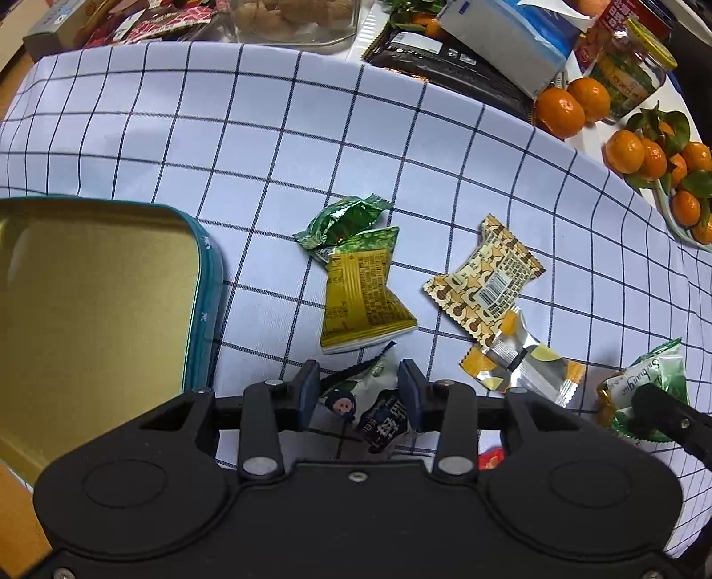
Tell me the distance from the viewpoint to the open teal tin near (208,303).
The open teal tin near (208,303) sits about 15.7 centimetres away.
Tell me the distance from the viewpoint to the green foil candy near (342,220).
The green foil candy near (342,220) sits about 17.8 centimetres away.
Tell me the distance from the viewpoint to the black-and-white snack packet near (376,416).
The black-and-white snack packet near (376,416) sits about 15.2 centimetres away.
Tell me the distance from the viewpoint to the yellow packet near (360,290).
The yellow packet near (360,290) sits about 16.5 centimetres away.
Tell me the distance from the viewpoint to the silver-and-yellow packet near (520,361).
The silver-and-yellow packet near (520,361) sits about 17.4 centimetres away.
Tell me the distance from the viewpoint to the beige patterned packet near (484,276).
The beige patterned packet near (484,276) sits about 18.0 centimetres away.
